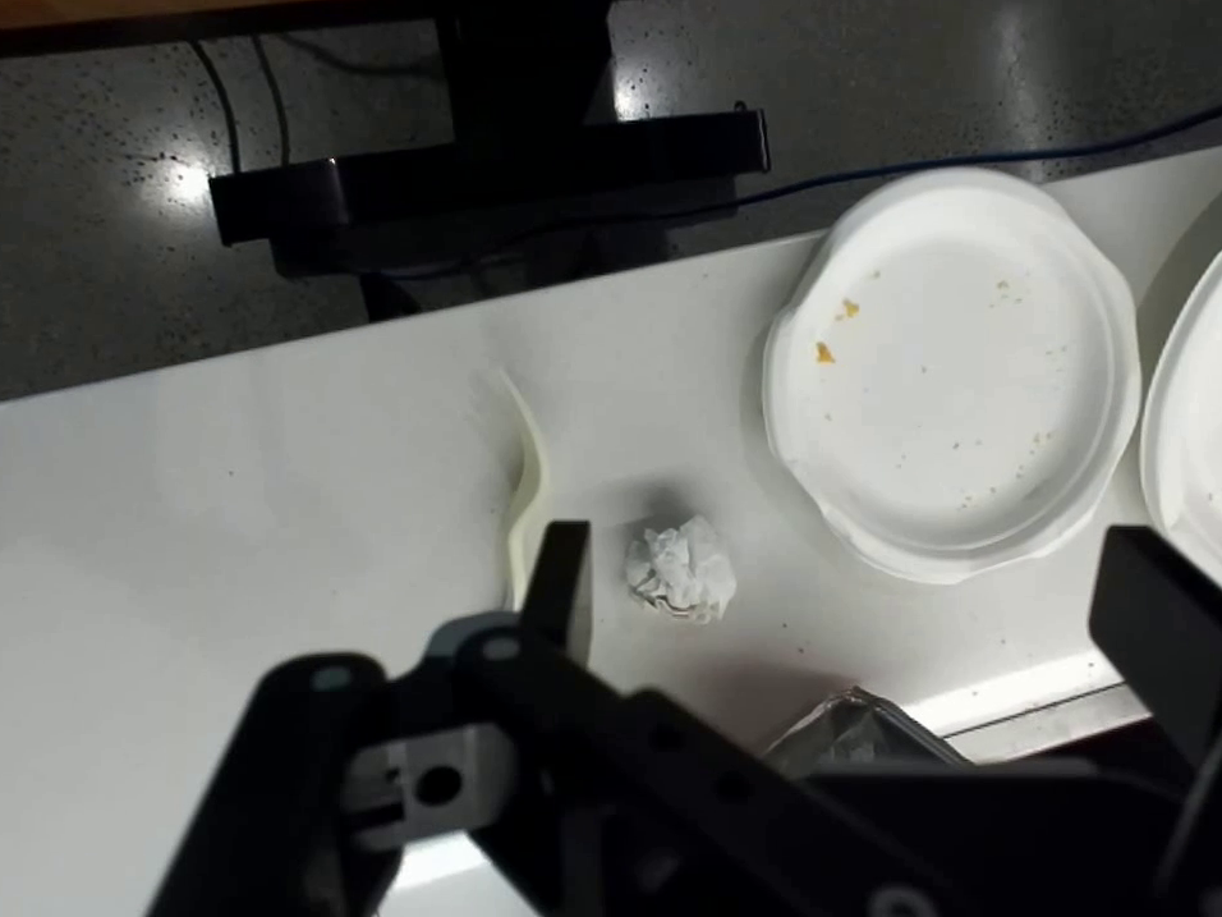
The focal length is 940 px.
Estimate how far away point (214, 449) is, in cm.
31.2
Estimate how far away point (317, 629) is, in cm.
32.4
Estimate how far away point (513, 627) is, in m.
0.119
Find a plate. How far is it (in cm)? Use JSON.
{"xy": [949, 349], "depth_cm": 35.4}
